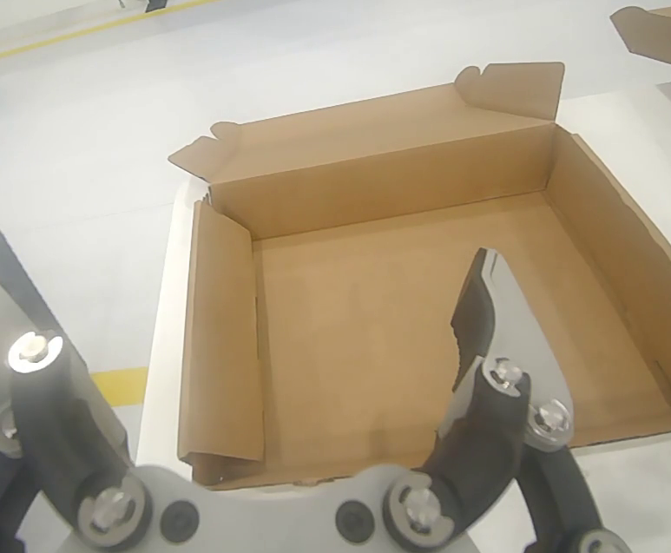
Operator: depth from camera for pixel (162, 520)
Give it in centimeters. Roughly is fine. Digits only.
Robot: 6
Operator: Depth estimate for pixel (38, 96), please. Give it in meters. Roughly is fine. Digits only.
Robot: 1.99
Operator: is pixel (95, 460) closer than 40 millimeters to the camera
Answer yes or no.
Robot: no
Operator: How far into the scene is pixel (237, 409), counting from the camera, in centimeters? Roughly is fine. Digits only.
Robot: 28
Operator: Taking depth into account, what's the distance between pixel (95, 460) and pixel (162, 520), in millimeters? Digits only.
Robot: 17
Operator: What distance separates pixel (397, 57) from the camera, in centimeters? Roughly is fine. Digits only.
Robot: 178
